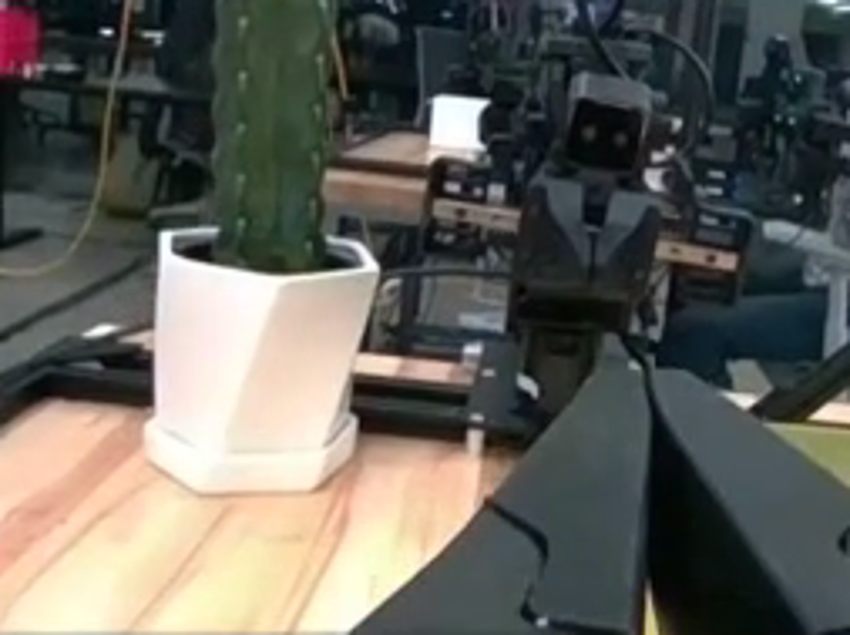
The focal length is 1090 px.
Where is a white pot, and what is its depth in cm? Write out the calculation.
Position in the image: (253, 428)
Opposite edges: (157, 357), (352, 371)
Size in pixels = sqrt((352 - 157)**2 + (371 - 357)**2) = 196 px
Physical size ~ 11.6 cm
Depth = focal length * physical size / size in pixels = 1090 * 11.6 / 196 = 64.5 cm
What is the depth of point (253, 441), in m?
0.648
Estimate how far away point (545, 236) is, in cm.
58.6
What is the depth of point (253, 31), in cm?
63.0
